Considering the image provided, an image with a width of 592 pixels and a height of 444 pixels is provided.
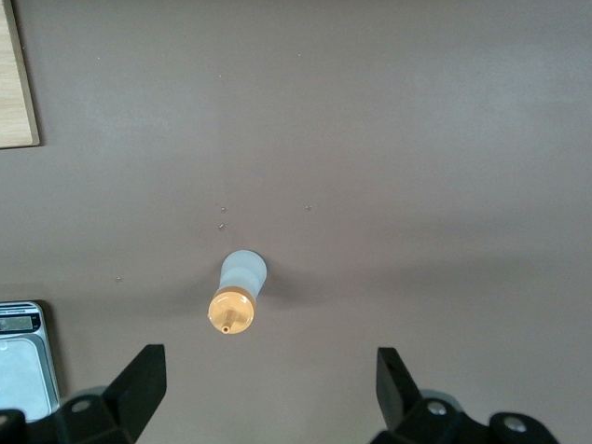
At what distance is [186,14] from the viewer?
0.507m

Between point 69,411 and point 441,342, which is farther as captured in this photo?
point 441,342

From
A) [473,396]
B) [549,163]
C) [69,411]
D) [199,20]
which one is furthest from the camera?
[473,396]

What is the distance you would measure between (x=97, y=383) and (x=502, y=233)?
715mm

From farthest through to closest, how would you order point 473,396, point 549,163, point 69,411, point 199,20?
point 473,396 > point 549,163 > point 199,20 > point 69,411

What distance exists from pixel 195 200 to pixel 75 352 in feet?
1.093

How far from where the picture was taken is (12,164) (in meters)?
0.543

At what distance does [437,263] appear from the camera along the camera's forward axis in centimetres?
57.5

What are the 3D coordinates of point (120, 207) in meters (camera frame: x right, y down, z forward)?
(-0.270, -0.022, 0.556)

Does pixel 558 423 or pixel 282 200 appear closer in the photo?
pixel 282 200

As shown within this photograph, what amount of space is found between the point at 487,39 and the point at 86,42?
57.6cm

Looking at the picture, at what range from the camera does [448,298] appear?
586 millimetres

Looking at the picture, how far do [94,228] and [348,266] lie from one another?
0.402m

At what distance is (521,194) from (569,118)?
129mm

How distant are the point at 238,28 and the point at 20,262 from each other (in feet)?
1.624

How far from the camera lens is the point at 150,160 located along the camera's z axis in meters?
0.543

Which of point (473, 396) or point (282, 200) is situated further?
point (473, 396)

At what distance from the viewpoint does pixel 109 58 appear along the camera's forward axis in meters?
0.517

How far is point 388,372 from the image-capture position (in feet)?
0.421

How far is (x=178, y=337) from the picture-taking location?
0.595 metres

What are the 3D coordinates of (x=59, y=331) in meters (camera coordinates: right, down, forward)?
(-0.391, 0.181, 0.591)

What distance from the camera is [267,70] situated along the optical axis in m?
0.521

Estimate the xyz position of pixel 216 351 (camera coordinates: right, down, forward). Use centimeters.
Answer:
(-13.2, 21.5, 60.0)
